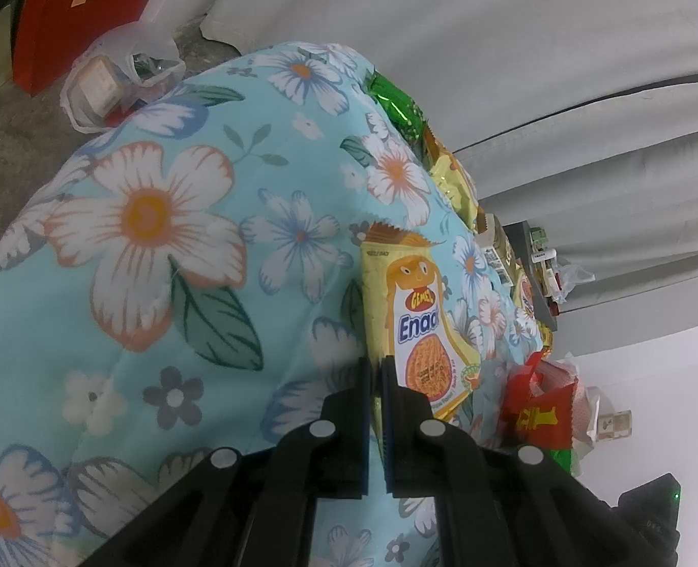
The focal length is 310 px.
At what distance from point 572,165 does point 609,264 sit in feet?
2.724

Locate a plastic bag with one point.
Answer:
(111, 78)

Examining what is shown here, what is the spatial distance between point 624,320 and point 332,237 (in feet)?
5.831

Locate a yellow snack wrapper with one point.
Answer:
[415,327]

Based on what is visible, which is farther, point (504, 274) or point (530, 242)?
point (530, 242)

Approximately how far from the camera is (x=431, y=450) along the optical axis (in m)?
0.070

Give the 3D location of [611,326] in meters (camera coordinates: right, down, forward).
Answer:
(1.367, 0.215, 1.207)

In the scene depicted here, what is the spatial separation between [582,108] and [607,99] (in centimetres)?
10.5

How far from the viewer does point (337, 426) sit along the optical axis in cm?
8.0

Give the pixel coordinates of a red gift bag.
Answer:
(75,17)

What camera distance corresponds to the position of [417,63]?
75.2 cm

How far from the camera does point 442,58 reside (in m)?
0.719

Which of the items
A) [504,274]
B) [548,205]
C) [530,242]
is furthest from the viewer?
[530,242]

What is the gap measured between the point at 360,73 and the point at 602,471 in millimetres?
2179

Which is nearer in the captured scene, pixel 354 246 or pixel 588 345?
pixel 354 246

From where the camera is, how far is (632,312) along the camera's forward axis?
113.8 cm

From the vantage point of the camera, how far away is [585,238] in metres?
1.194

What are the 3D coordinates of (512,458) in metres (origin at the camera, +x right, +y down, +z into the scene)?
(0.040, 0.043, 0.061)

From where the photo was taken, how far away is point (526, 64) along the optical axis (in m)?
0.641

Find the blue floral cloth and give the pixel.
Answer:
(141, 231)

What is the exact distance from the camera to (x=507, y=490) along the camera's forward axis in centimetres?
5.7
